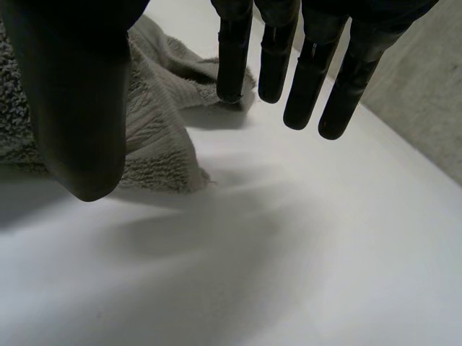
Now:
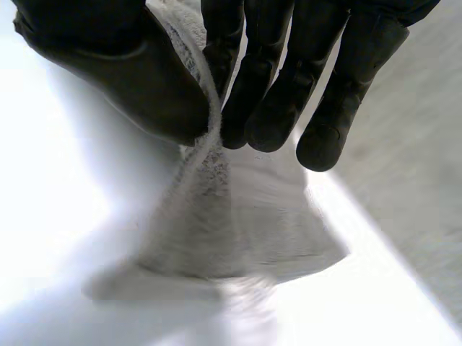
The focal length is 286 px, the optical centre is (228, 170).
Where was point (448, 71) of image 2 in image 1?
out of view
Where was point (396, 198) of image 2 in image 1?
out of view
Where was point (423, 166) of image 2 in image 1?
out of view
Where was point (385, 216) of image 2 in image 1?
out of view
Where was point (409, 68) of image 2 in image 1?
out of view
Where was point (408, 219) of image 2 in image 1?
out of view
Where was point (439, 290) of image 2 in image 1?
out of view
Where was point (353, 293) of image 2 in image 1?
out of view
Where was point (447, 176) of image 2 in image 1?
out of view
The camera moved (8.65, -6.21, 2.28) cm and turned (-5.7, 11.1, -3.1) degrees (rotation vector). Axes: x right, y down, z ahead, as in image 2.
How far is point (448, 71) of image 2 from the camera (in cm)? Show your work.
Same point in image 1: out of view, so can't triangulate
Estimated depth ≈ 46.4 cm
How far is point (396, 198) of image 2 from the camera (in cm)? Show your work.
Same point in image 1: out of view, so can't triangulate
Estimated depth ≈ 53.3 cm
